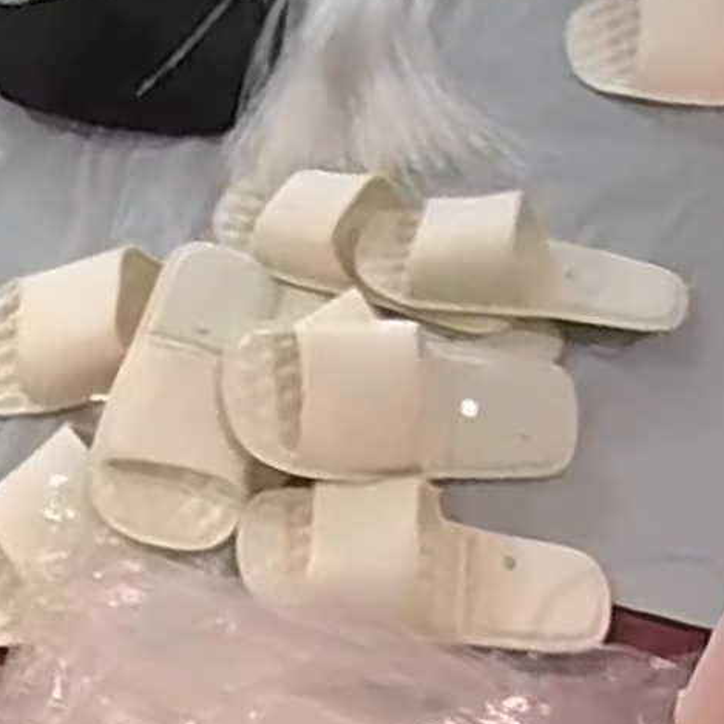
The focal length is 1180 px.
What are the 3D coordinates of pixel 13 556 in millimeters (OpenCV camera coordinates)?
(-220, 124, 741)

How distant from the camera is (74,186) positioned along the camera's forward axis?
0.911 metres

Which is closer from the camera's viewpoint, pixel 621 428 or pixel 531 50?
pixel 621 428

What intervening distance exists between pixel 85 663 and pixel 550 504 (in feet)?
1.002

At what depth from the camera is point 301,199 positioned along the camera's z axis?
0.821 m

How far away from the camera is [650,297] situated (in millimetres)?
802

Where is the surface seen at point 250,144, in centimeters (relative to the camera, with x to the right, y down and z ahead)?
(-8.0, -15.6, 87.4)

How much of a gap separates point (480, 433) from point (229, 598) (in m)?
0.197

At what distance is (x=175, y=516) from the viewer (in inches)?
28.40

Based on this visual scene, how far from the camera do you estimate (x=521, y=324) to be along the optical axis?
79.5cm

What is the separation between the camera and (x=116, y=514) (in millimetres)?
719

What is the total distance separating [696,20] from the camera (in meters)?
0.920

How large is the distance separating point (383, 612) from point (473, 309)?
0.221 m

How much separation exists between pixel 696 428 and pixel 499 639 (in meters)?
0.213

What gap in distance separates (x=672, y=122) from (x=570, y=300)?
0.196 meters

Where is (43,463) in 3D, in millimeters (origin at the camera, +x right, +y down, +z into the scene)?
(-201, 66, 749)

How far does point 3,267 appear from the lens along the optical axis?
883 mm

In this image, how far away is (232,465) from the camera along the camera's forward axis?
72.2 centimetres

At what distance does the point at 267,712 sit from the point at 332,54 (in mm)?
503
